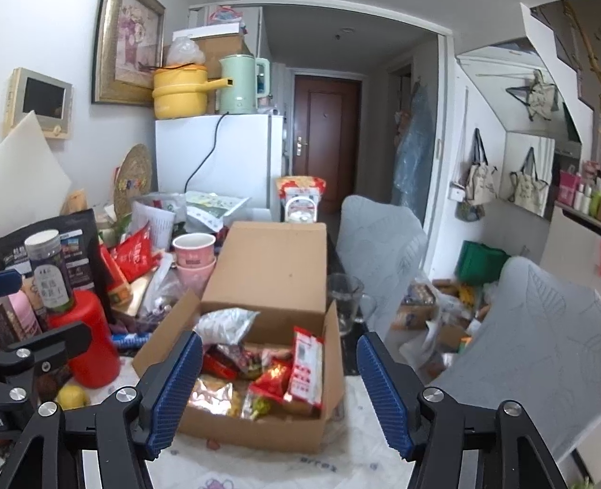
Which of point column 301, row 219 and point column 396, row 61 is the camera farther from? Point column 396, row 61.
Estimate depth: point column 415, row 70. Roughly 2.02 m.
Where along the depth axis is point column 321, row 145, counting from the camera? Roughly 3.81 m.
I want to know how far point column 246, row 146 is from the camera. Roughly 1.04 m.
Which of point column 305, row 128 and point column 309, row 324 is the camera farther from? Point column 305, row 128.
